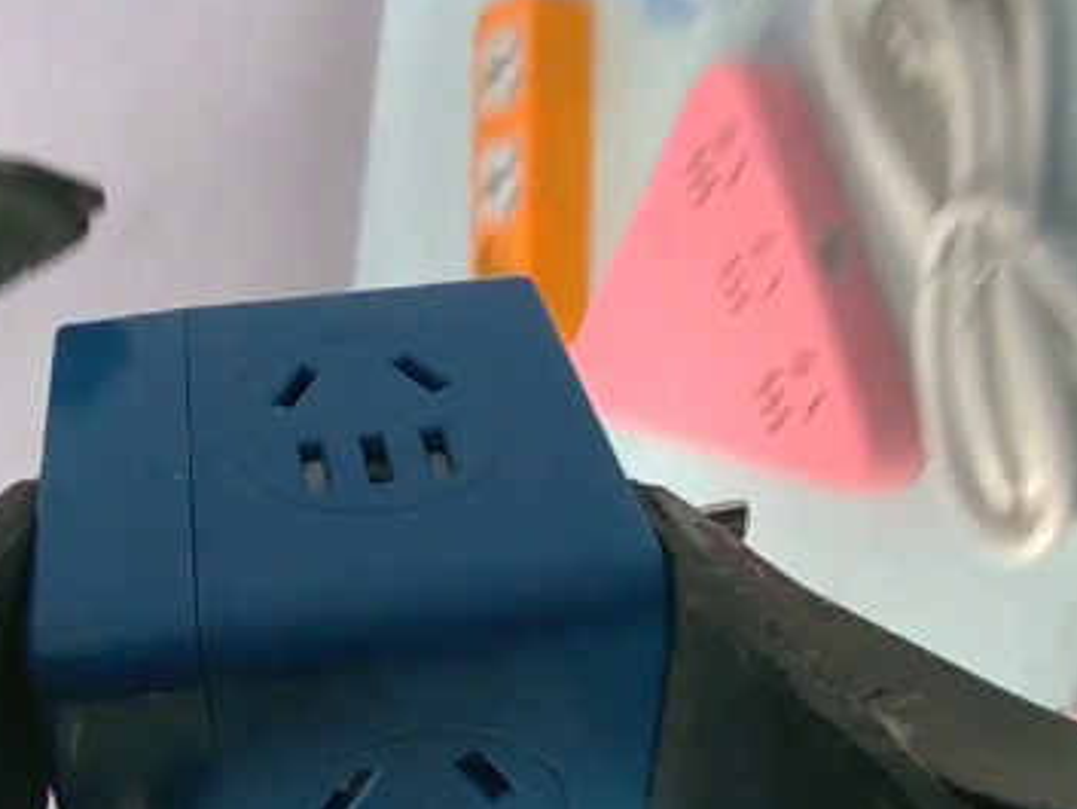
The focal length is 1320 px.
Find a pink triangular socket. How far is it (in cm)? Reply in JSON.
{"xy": [736, 349], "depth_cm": 43.1}
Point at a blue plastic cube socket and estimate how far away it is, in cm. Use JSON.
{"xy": [349, 584], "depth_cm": 12.1}
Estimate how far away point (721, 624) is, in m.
0.11
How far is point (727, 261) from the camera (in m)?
0.44
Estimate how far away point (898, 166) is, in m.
0.37
